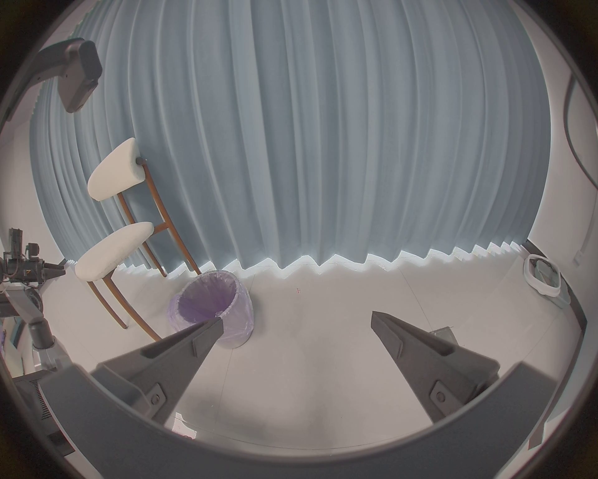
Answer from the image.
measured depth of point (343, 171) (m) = 0.632
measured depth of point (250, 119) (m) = 0.486
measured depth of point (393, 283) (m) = 0.732
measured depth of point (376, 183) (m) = 0.574
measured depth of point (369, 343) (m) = 0.507
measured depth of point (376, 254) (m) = 0.841
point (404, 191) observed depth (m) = 0.612
